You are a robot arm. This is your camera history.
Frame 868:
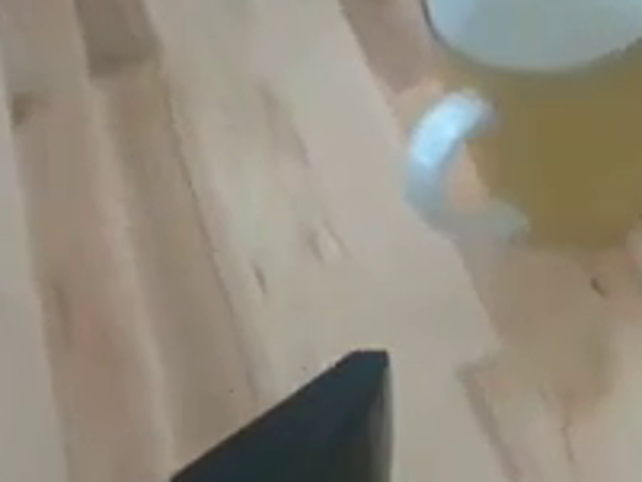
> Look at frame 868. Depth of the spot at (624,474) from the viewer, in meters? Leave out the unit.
0.366
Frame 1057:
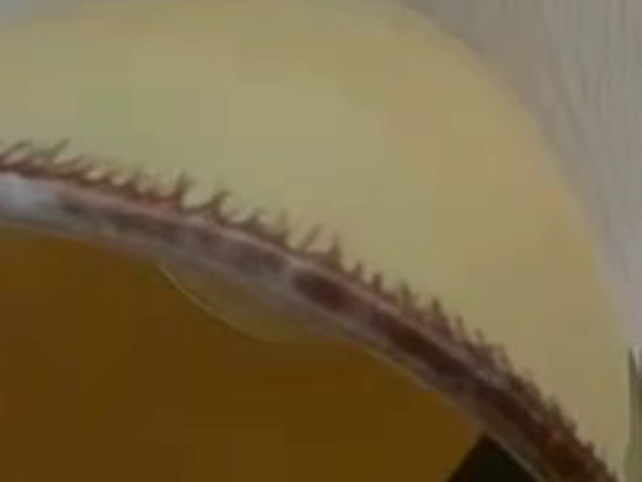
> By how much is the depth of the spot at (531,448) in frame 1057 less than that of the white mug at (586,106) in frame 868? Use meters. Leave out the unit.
0.271
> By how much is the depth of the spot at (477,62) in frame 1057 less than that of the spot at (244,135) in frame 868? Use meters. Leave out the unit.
0.343
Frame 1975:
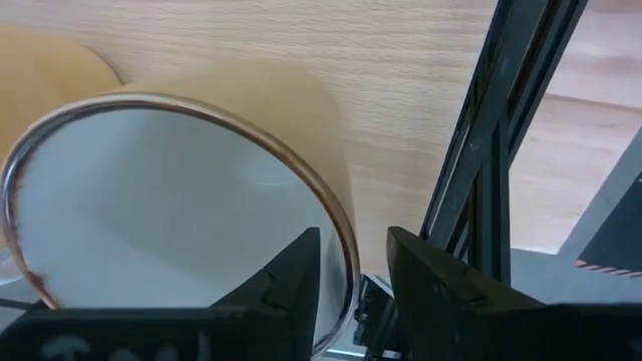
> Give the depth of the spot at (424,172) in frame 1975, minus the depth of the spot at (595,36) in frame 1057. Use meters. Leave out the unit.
0.045
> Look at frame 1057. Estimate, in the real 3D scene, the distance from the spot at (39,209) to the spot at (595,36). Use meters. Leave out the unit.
0.113
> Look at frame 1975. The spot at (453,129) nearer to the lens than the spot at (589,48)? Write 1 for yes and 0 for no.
1
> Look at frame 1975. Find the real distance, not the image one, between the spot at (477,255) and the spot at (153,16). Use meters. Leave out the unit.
0.246
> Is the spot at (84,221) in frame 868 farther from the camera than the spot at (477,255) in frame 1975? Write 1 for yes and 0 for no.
1
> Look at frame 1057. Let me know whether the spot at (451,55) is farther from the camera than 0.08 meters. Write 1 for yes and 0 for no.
1
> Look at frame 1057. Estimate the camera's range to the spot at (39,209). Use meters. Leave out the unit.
0.065
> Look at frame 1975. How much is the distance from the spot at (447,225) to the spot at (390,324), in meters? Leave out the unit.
0.292
